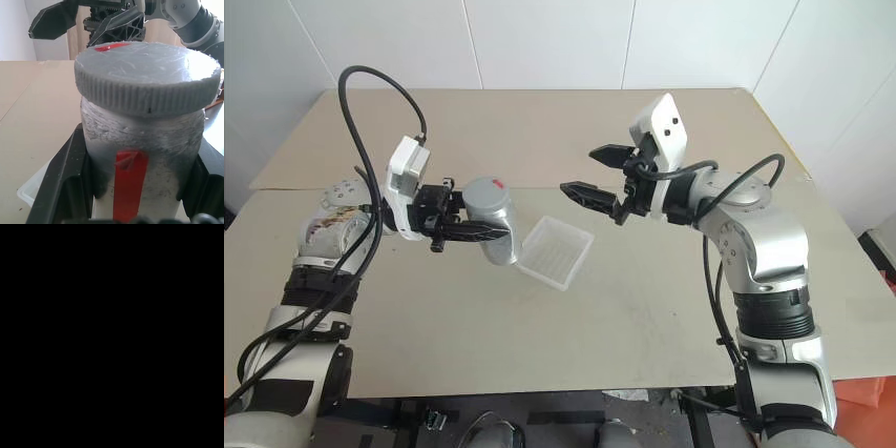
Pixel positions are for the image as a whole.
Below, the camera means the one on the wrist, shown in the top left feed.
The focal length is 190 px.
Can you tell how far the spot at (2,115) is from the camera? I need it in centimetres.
38.1 cm.
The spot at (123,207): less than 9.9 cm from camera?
Yes.
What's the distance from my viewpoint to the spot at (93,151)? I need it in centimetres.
6.4 cm.
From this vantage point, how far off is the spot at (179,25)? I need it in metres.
0.266 m.
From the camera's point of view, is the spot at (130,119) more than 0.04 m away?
Yes.
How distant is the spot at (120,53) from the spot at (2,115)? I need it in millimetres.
393 mm.
